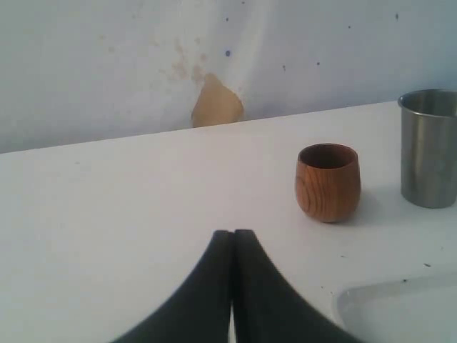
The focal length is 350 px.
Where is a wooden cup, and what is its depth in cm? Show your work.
Location: (327, 179)
Edge pixels: (328, 143), (328, 222)
Size in pixels = 222 − 143 = 79 px
Physical size ≈ 9.4 cm
Distance from the camera = focal length × physical size ÷ size in pixels = 350 × 9.4 ÷ 79 = 41.6 cm
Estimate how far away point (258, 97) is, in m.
0.757
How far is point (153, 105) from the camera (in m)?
0.752
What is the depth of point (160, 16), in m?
0.672
